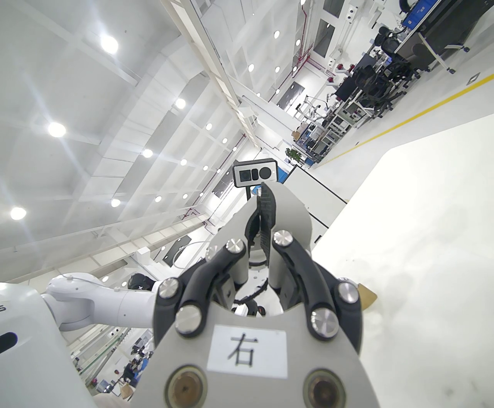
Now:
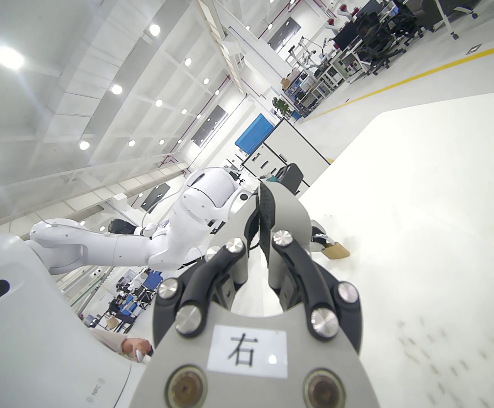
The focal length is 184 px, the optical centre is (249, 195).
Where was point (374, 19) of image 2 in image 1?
[370, 71]
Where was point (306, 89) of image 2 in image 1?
[316, 138]
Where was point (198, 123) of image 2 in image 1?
[218, 176]
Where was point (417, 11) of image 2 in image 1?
[409, 56]
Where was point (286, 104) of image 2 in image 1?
[298, 153]
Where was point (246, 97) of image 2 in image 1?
[260, 151]
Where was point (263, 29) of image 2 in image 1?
[272, 94]
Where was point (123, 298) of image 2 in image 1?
[137, 362]
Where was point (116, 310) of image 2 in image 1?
[131, 376]
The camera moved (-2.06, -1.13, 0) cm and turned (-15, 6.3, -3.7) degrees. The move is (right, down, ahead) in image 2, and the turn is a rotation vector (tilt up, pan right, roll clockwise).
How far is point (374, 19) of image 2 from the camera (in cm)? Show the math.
Match in image 1: (370, 71)
Lens distortion: too large to triangulate
Depth by eye ≈ 325.8 cm
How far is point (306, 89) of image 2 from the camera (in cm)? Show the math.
Match in image 1: (316, 138)
Lens distortion: small
With the camera's turn undone = (316, 138) rotated by (15, -6.3, 3.7) degrees = (306, 87)
Disparity in y = 87 - 89 = -2 px, too small to triangulate
Depth by eye ≈ 558.5 cm
